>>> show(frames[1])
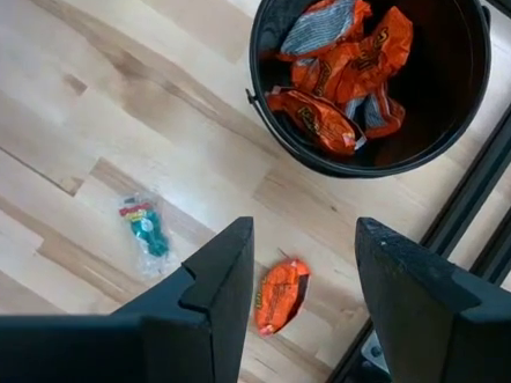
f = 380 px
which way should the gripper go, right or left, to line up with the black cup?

right

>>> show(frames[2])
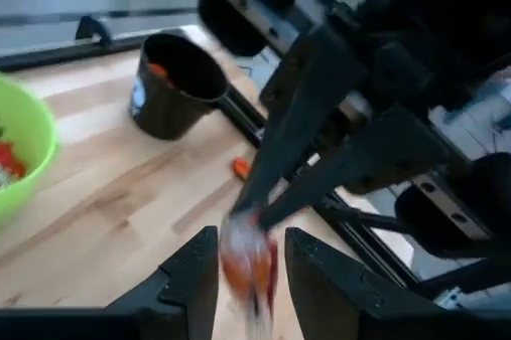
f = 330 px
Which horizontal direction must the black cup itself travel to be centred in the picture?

right

